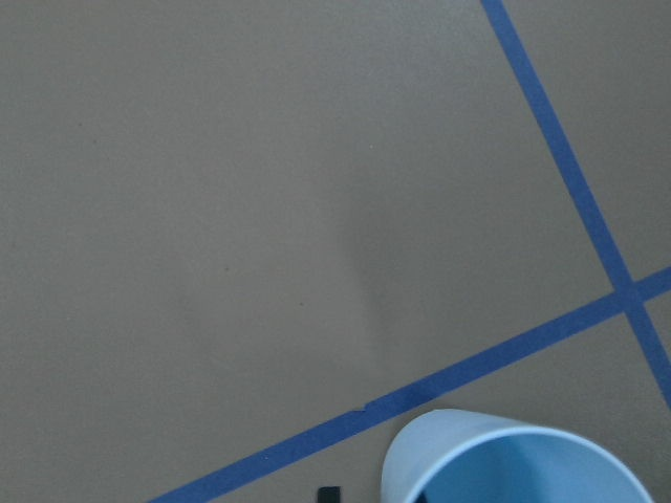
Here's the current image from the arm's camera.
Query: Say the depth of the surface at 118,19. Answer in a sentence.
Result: The surface at 118,19 sits 8.9 inches from the camera.
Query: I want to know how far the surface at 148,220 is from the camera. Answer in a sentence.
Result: The z-distance from the camera to the surface at 148,220 is 8.5 inches.
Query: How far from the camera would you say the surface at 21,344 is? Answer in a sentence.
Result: The camera sees the surface at 21,344 at a depth of 8.2 inches.
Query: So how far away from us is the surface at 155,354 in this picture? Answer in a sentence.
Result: From the lens, the surface at 155,354 is about 8.3 inches away.
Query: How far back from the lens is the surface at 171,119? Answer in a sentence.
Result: The camera depth at the surface at 171,119 is 8.7 inches.
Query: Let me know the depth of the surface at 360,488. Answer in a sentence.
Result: The distance from the camera to the surface at 360,488 is 8.3 inches.
